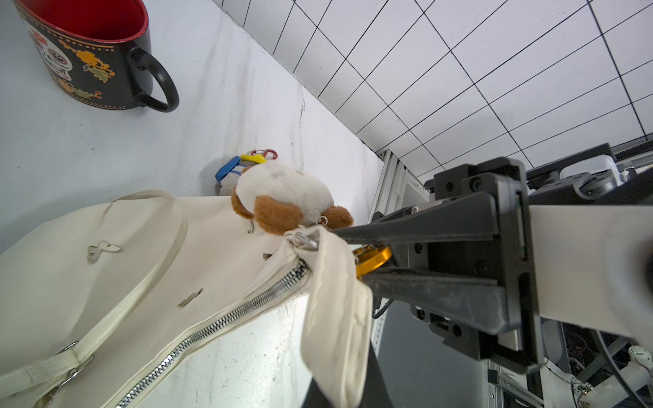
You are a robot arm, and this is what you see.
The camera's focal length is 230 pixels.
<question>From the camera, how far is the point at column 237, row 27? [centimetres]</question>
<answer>47.1</answer>
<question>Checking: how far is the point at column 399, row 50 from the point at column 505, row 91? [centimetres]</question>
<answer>22.6</answer>
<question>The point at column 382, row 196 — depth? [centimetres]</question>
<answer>57.8</answer>
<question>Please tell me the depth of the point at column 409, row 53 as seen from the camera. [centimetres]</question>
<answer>45.6</answer>
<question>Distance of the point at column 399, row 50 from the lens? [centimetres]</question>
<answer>45.7</answer>
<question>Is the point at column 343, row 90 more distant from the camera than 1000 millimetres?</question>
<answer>no</answer>
